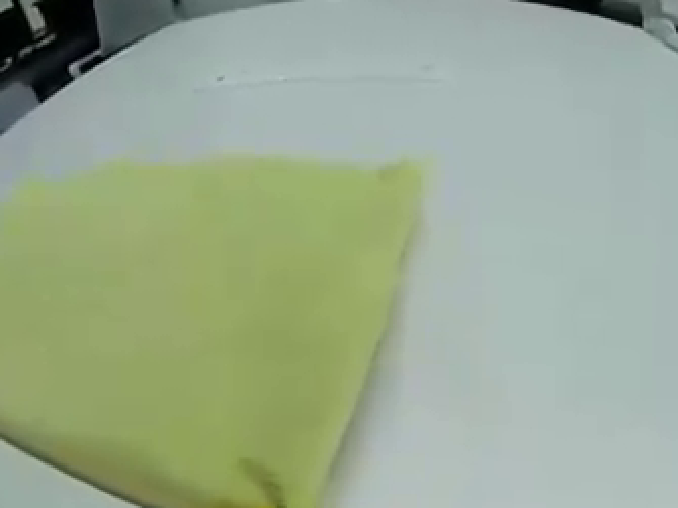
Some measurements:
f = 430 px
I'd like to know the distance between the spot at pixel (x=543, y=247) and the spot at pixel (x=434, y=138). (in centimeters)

The distance is about 12.4 cm.

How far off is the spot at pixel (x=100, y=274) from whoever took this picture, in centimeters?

It's about 21.7 cm away.

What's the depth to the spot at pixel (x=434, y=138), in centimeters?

29.3 cm or so.

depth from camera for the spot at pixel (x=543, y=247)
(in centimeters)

Depth: 20.2 cm.

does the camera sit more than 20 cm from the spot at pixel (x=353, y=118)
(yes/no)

Yes.

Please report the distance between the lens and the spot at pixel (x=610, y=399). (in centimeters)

Close to 13.8 cm.

